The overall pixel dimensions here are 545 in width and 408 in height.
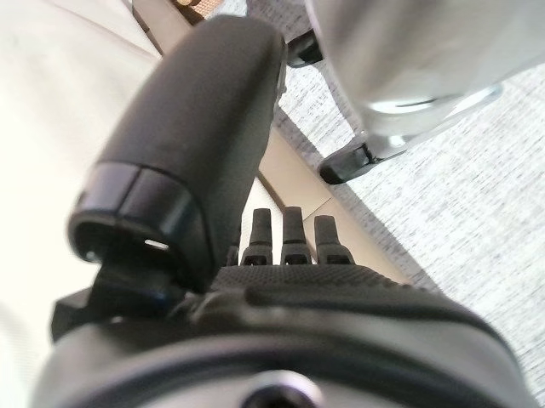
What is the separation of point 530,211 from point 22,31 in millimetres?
897

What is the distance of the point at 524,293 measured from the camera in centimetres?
54.2

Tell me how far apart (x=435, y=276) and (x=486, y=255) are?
11.1 centimetres

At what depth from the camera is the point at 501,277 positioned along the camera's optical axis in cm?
55.3

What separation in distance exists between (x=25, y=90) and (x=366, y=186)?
625 millimetres

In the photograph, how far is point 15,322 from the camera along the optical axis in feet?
0.785

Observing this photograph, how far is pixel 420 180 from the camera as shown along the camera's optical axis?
58.5 cm

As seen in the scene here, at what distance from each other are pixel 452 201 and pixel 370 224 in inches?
6.85

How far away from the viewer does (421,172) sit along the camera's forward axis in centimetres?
58.2

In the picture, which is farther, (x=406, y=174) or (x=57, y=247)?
(x=406, y=174)

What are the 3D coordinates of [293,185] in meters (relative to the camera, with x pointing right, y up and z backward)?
(0.062, 0.025, -0.385)

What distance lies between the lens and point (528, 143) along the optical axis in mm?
522

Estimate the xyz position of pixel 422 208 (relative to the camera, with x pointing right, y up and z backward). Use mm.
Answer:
(387, -15, -587)

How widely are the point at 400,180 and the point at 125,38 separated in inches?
23.33

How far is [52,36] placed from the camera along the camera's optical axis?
0.291 metres

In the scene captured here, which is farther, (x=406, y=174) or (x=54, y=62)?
(x=406, y=174)

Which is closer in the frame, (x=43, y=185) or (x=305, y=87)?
(x=43, y=185)

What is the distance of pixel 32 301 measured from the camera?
241 mm

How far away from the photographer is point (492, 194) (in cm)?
54.7

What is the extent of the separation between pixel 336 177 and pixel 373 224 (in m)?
0.145

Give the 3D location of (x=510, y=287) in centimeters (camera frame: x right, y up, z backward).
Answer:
(55.7, -18.6, -54.9)
